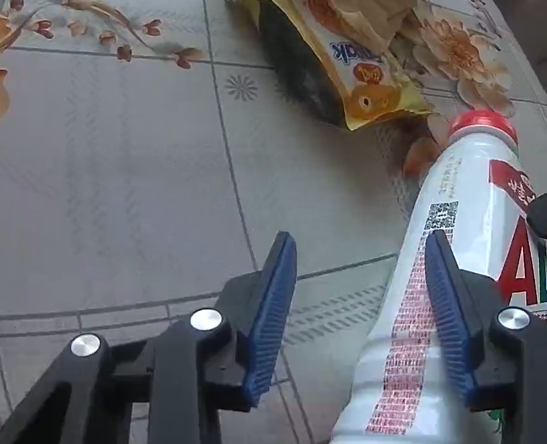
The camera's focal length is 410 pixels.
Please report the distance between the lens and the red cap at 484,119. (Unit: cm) 17.2 cm from the camera.
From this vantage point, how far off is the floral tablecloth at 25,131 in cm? 12.3 cm.
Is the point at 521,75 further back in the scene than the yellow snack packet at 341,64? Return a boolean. true
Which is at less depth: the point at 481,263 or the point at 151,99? The point at 481,263 is closer.
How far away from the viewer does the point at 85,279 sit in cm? It's roughly 11.9 cm from the lens.
